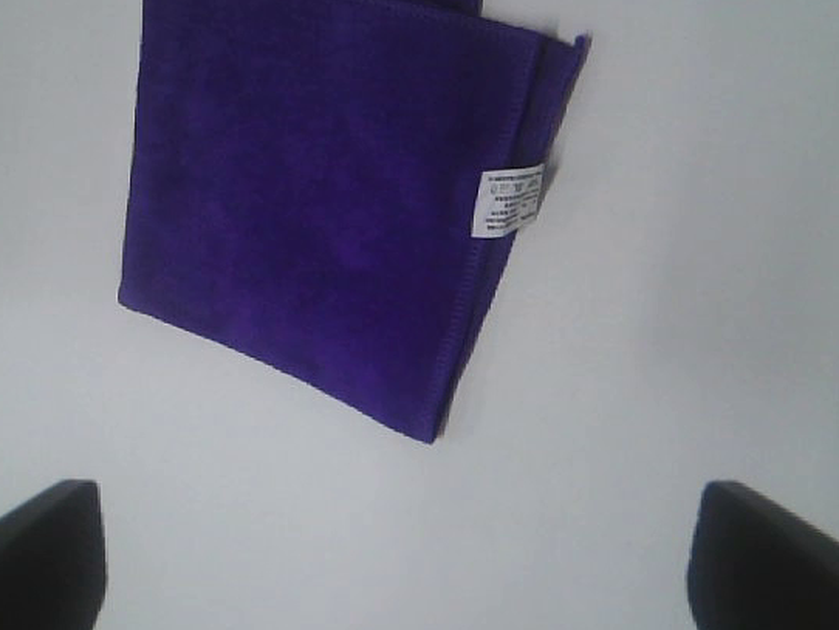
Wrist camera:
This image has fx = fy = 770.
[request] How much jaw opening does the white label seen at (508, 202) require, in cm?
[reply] Approximately 2.3 centimetres.
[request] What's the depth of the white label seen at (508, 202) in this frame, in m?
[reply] Approximately 0.286 metres.
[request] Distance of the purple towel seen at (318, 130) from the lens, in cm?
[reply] Approximately 32.5 centimetres.
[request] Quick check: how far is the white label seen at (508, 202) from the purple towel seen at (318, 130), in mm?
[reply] Approximately 92 millimetres.
